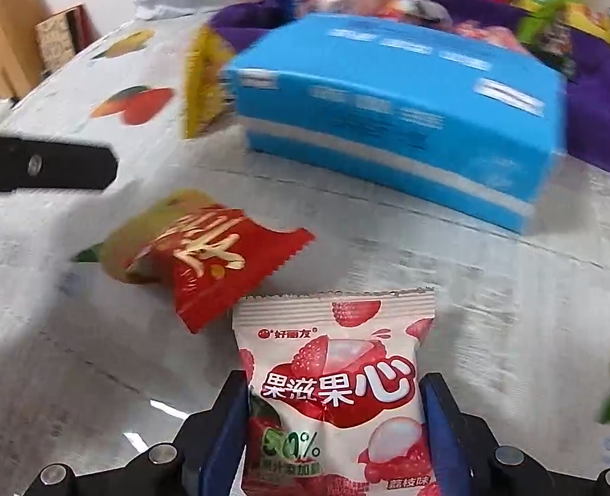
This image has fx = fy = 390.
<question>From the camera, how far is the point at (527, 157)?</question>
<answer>Close to 5.0 inches.</answer>
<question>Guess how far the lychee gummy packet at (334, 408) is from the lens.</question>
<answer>Close to 3.9 inches.</answer>
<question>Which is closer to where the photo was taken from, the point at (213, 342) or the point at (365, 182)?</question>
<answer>Pretty sure it's the point at (213, 342).</answer>
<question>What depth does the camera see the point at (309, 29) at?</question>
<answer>About 7.1 inches from the camera.</answer>
